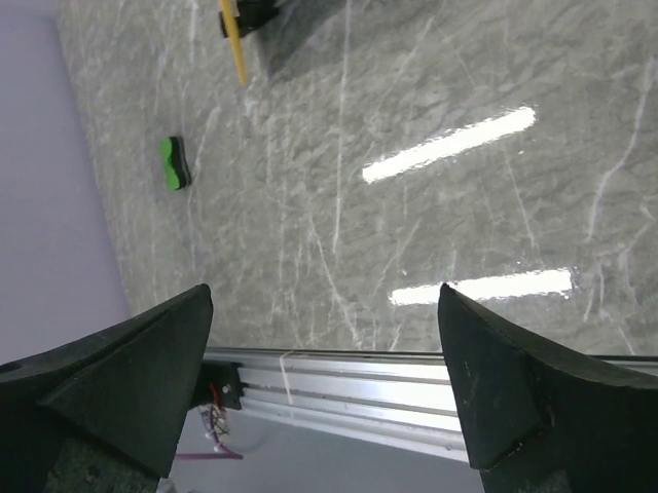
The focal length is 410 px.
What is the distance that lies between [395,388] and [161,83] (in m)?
0.52

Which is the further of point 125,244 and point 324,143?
point 125,244

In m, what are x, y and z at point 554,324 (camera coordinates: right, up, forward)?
(0.155, -0.057, 0.287)

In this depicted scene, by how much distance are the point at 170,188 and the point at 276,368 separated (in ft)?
0.97

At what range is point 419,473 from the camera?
39.2cm

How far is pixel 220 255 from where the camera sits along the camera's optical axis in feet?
1.83

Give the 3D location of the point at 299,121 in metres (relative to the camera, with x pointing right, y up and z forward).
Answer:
(-0.039, 0.126, 0.414)

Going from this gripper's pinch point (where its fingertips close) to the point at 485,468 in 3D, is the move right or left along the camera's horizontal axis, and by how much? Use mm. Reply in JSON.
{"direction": "right", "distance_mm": 43}

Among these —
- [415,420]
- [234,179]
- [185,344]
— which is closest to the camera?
[185,344]

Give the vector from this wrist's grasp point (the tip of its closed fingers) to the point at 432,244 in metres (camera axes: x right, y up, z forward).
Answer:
(0.085, 0.018, 0.191)

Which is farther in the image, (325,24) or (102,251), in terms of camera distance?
(102,251)

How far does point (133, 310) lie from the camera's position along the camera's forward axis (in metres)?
0.81

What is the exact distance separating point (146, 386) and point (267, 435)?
1.701 ft

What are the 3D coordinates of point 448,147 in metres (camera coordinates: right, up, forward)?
(0.087, 0.076, 0.315)

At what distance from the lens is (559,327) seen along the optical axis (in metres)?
0.28

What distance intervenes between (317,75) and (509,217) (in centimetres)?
22.5

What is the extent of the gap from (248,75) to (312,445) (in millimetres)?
447

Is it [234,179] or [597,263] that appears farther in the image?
[234,179]

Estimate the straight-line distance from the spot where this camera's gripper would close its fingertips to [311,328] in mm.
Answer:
322

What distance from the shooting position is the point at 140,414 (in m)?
0.10

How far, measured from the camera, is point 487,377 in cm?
10.0

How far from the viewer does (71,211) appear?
80.2cm

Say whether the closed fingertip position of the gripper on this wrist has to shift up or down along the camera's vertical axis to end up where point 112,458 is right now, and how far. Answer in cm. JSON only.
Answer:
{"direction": "down", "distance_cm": 2.8}

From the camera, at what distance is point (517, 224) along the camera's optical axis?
0.29m

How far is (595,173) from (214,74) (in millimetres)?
430

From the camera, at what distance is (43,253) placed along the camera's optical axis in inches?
29.98

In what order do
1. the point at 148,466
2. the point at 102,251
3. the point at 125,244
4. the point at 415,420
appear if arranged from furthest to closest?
the point at 102,251, the point at 125,244, the point at 415,420, the point at 148,466
